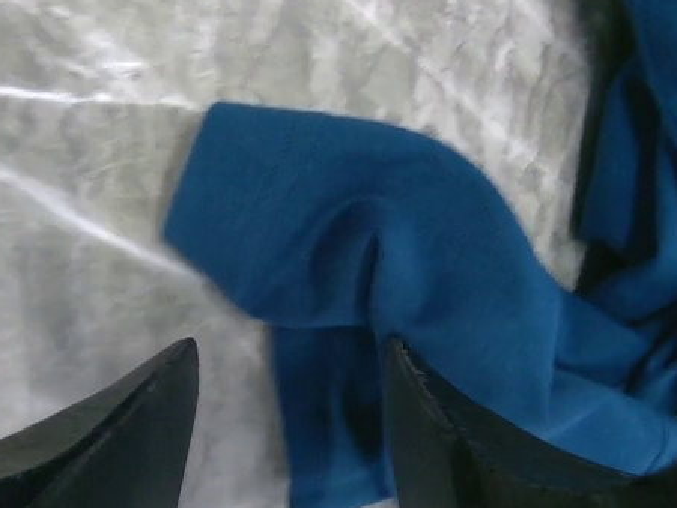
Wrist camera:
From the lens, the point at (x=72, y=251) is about 14.1 cm away.
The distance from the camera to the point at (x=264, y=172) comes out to 14.3 cm.
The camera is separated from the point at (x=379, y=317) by 14.3 cm.
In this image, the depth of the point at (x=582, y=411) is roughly 15.6 cm.
